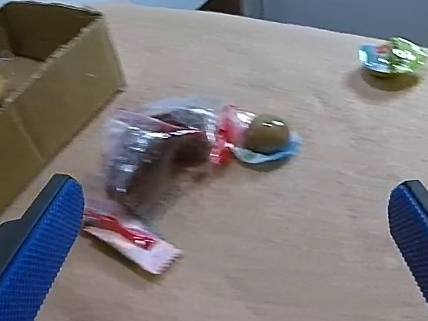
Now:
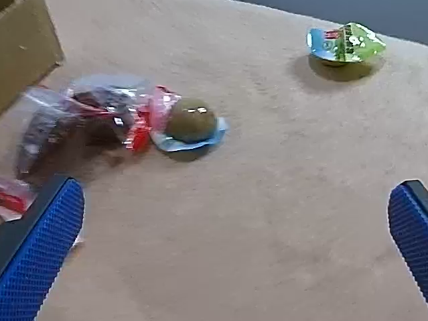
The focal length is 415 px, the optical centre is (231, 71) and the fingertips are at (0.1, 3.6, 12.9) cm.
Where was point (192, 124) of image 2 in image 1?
[271, 137]
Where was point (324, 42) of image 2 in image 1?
[376, 57]
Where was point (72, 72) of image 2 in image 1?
[137, 97]
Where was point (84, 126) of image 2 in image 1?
[172, 145]
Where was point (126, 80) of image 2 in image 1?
[199, 101]
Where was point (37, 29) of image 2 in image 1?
[103, 57]
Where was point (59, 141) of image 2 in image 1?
[153, 161]
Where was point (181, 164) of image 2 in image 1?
[263, 174]
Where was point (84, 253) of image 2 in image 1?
[186, 263]
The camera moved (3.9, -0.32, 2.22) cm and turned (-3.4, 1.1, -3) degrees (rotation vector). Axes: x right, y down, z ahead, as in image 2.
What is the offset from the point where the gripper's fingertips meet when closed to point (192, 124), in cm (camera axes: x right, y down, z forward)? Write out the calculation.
Same point in image 1: (271, 137)
Lens distortion: small
Without the rotation = (271, 137) rotated by (3.4, -1.1, 3) degrees = (260, 114)
Parallax in x = 260 − 192 = 68 px
Pixels from centre = 260 − 231 = 29 px
Depth = (focal length × move right − pixels from centre × move ahead) / parallax = (415 × 3.9 − 29 × 2.22) / 68 = (1618.5 − 64.38) / 68 = 1554.12 / 68 = 22.9 cm
Right of the camera = (x − centre x) × depth / focal length = (192 − 231) × 22.9 / 415 = -2.2 cm
Down from the camera = (y − centre y) × depth / focal length = (124 − 71) × 22.9 / 415 = 2.9 cm
From the fingertips = (right, down, depth) − fingertips = (-2.2, 2.9, 22.9) − (0.1, 3.6, 12.9) = (-2.3, -0.7, 10.0) cm
If I closed now, would that point be between the fingertips? no
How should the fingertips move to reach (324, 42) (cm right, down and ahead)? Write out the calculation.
Same point in image 1: (376, 57)
Lens distortion: too large to triangulate
Depth by eye ≈ 26.8 cm
Right of the camera = (x − centre x) × depth / focal length = (324 − 231) × 26.8 / 415 = 6.0 cm
Down from the camera = (y − centre y) × depth / focal length = (42 − 71) × 26.8 / 415 = -1.9 cm
From the fingertips = (right, down, depth) − fingertips = (6.0, -1.9, 26.8) − (0.1, 3.6, 12.9) = (5.9, -5.5, 13.9) cm
If I closed now, would that point be between the fingertips? no
